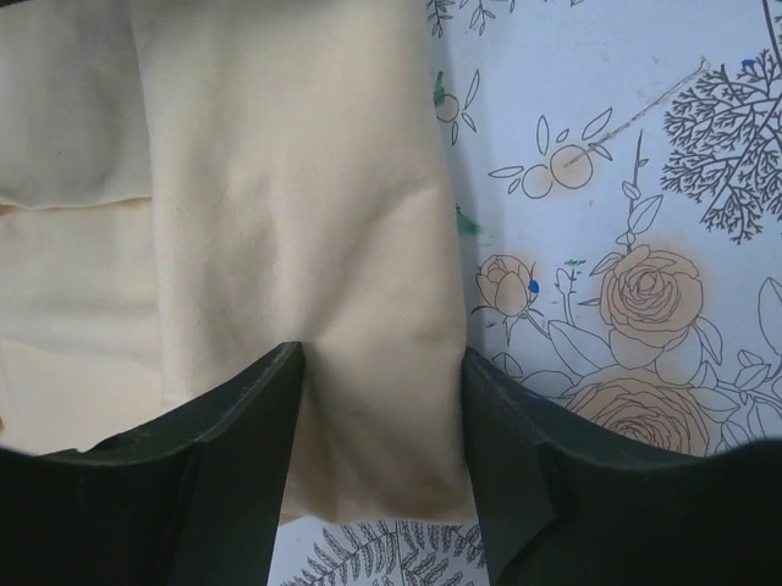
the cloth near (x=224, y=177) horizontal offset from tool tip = 48 millimetres to the left
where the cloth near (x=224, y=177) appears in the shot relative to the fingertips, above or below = above
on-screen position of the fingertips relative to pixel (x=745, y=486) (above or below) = above
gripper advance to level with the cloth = 42 millimetres
